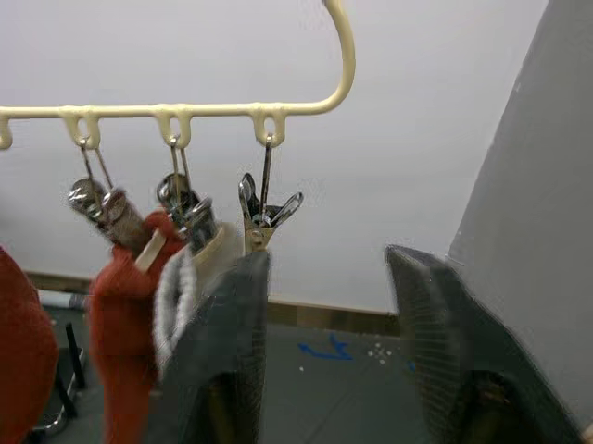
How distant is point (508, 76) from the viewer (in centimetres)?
79.6

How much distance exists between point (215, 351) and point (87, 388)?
3.588 ft

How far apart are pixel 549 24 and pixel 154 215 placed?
81.5 cm

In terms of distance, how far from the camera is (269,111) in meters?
0.190

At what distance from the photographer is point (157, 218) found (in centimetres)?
21.4

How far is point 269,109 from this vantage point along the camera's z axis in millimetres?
190

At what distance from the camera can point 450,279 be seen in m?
0.079

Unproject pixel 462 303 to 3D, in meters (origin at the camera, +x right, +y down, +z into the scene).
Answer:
(0.034, 0.017, 0.073)

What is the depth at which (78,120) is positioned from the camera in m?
0.197

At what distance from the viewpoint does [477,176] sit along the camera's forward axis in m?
0.907

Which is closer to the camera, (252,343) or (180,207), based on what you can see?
(252,343)

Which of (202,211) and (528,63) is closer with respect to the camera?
(202,211)

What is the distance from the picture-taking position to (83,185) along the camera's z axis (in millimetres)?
190

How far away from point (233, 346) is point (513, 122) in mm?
889

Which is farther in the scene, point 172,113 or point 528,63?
point 528,63

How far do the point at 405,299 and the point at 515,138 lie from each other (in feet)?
2.733

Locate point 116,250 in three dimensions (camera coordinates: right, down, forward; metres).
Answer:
(-0.105, 0.017, 0.210)

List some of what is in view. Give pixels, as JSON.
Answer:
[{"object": "red sock", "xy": [119, 304]}]
